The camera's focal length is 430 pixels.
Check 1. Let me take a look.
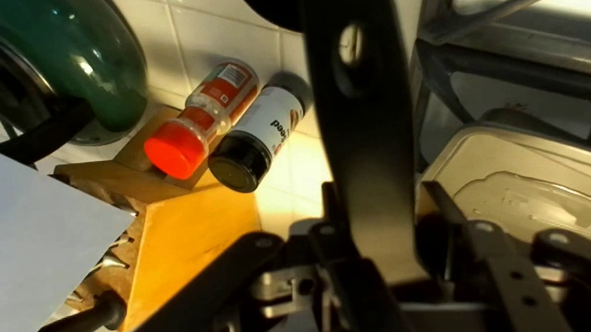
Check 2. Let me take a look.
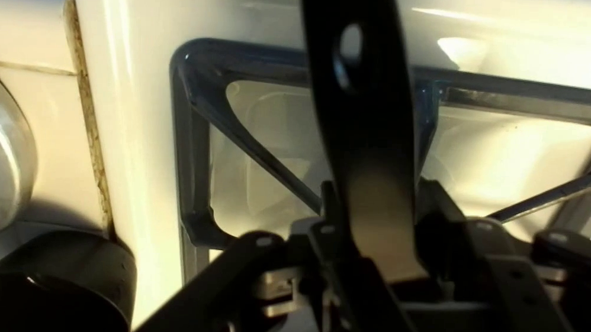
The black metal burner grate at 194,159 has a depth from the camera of 0.26 m.
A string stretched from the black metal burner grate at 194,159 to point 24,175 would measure 0.09 m.
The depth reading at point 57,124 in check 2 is 0.24 m.
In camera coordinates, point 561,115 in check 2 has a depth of 0.22 m.
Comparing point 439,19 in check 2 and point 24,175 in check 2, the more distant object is point 24,175 in check 2.
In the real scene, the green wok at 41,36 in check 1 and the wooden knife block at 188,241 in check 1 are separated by 0.23 m, point to point.
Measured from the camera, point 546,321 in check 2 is 0.08 m away.
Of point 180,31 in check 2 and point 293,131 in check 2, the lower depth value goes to point 180,31 in check 2.
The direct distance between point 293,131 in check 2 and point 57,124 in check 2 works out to 0.13 m.
